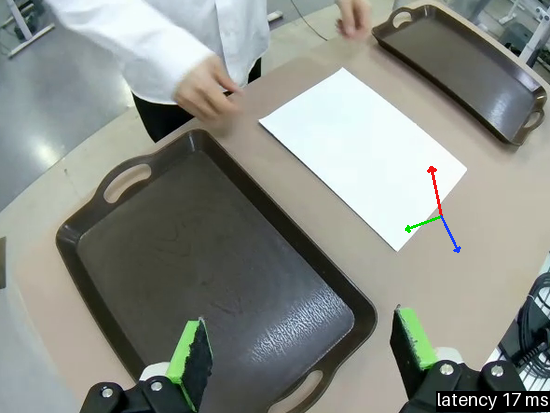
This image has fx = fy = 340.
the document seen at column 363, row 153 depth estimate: 0.518 m
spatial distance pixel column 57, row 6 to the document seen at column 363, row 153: 0.533 m
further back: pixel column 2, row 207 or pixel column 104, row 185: pixel column 2, row 207
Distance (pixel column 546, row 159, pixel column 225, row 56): 0.686 m
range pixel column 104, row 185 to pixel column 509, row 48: 2.318 m
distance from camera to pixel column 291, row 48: 1.894 m
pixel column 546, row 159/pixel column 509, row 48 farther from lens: pixel column 509, row 48
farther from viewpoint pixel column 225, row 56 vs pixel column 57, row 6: pixel column 225, row 56
